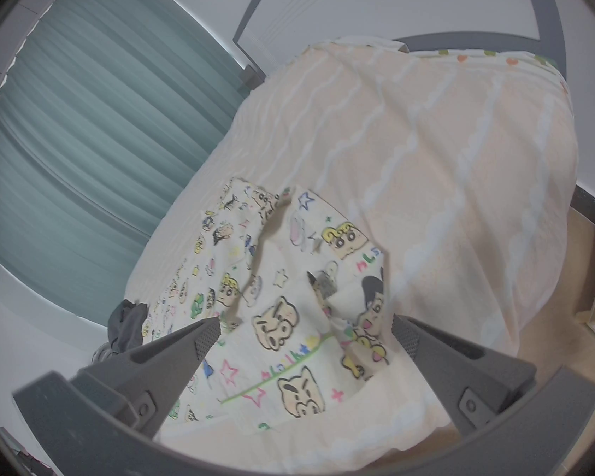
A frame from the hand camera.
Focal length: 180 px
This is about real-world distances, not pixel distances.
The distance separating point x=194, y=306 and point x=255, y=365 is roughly 9 in.
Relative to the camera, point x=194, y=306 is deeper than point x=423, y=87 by 6 in.
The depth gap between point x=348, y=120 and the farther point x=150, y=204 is 43 in.
